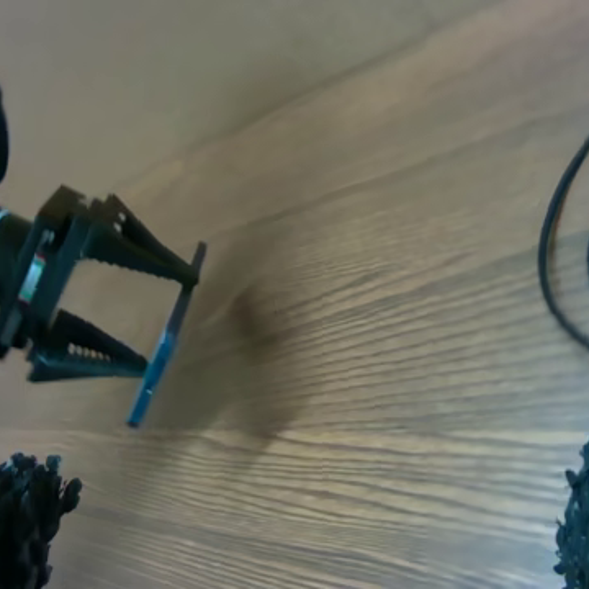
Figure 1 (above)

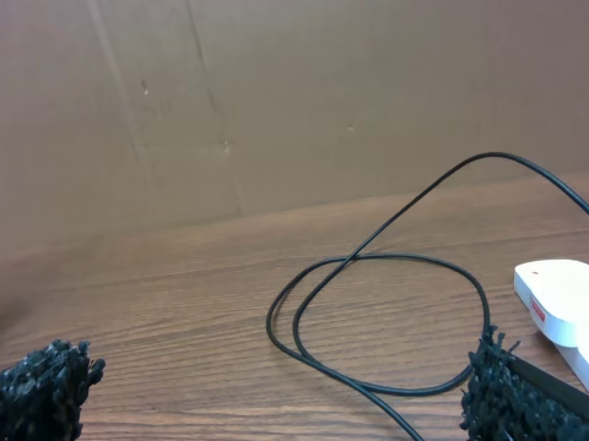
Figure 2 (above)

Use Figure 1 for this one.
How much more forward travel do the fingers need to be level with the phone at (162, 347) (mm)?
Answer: 193 mm
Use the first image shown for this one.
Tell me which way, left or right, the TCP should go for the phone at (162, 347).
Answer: Left
